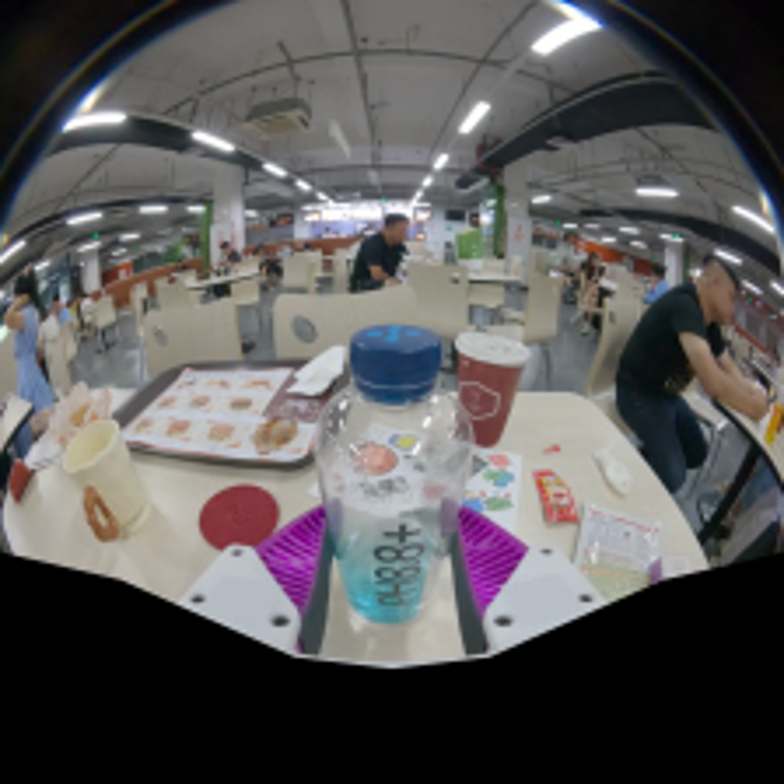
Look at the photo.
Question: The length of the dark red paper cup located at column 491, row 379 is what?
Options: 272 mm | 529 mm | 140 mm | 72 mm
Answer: 140 mm

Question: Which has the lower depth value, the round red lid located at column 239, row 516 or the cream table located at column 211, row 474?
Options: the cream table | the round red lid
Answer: the round red lid

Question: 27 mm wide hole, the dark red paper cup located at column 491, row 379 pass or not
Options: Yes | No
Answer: No

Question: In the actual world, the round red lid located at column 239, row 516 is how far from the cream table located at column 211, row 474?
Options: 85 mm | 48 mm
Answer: 85 mm

